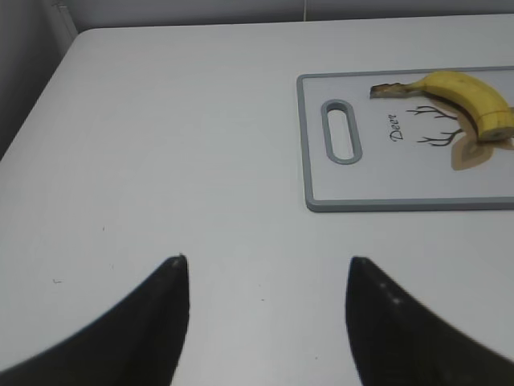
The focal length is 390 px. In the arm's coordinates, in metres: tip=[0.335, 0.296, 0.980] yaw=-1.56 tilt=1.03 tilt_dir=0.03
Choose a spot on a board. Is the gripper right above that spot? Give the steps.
Board: at (303, 145)
Spot straight below the gripper: below the image
Error right in the image ≈ 0.042 m
Error up in the image ≈ 0.271 m
Image right, in the arm's axes = (cos(yaw), sin(yaw)) = (cos(-1.56), sin(-1.56)) = (0.011, -1.000)
Image up, in the arm's axes = (-sin(yaw), cos(yaw)) = (1.000, 0.011)
Move = error right * image right + error up * image up = 0.042 * (0.011, -1.000) + 0.271 * (1.000, 0.011) = (0.271, -0.039) m
Goal = tip + move = (0.335, 0.296) + (0.271, -0.039) = (0.606, 0.257) m
Length of the move = sqrt(0.271^2 + (-0.039)^2) = 0.274 m
Lined up (within 0.02 m)? 0.274 >= 0.02, so no
